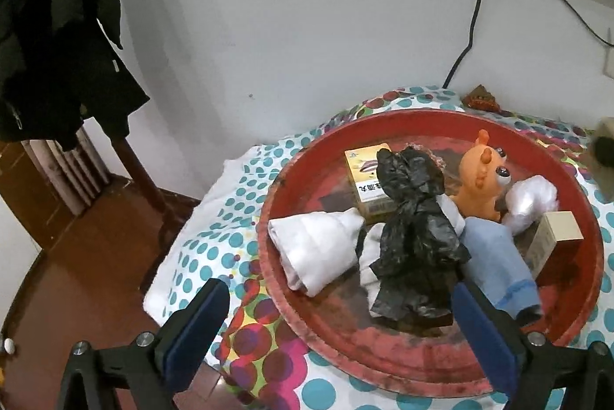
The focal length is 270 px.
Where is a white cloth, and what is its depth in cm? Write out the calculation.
Pixel: (315, 245)
Opposite edges: (313, 212), (327, 284)
Size in pixels = √((327 − 313)² + (284 − 212)²) = 73 px
Actual size ≈ 5.7 cm
Depth = focal length × actual size / size in pixels = 270 × 5.7 / 73 = 21.1 cm
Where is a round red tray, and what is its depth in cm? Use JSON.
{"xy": [434, 362], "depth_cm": 15.9}
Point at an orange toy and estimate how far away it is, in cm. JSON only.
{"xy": [484, 173], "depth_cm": 19.5}
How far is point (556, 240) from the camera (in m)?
0.141
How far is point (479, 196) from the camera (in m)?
0.213
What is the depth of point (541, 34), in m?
0.270
